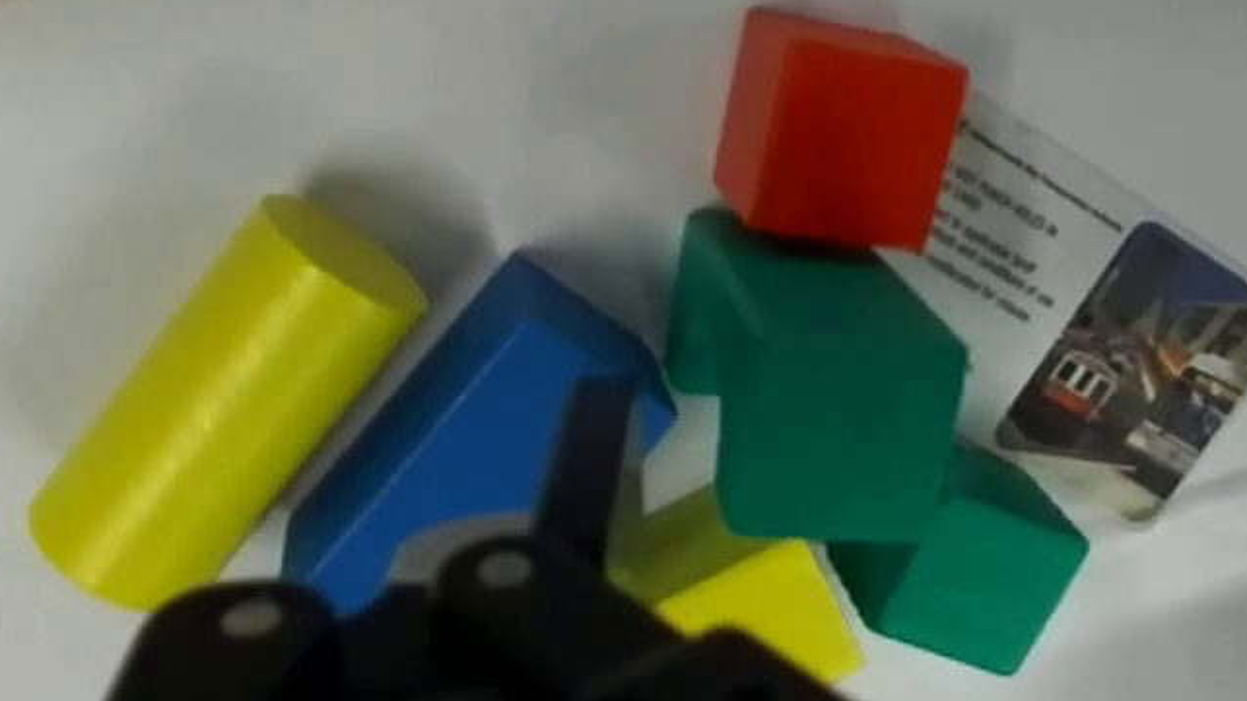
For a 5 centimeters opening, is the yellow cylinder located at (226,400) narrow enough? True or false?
true
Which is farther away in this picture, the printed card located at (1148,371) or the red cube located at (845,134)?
the printed card
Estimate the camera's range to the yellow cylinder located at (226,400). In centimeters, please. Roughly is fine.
20 centimeters
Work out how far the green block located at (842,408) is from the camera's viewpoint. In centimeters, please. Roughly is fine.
19 centimeters
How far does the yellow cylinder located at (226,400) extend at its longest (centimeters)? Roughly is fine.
6 centimeters
